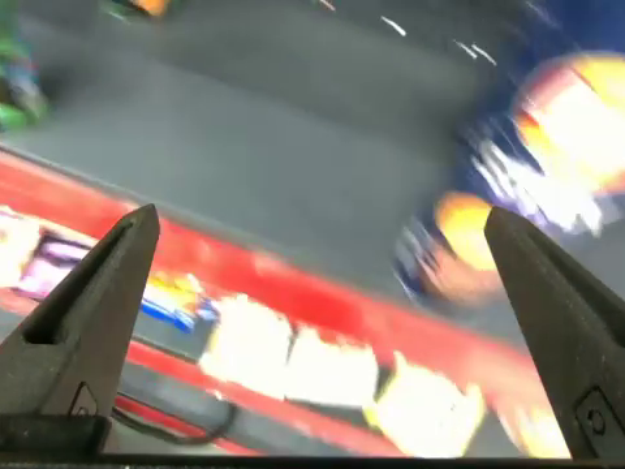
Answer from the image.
Taking point 328,274 as the reference, point 263,71 is farther away by 0.092 meters.
The distance from the camera to point 366,197 is 0.321 meters.
Weighing point 431,124 against point 176,302 for camera distance, the nearer is point 431,124.
The distance between the lens and point 214,198 is 0.296 meters.
The range from the camera to point 212,173 is 0.307 meters.
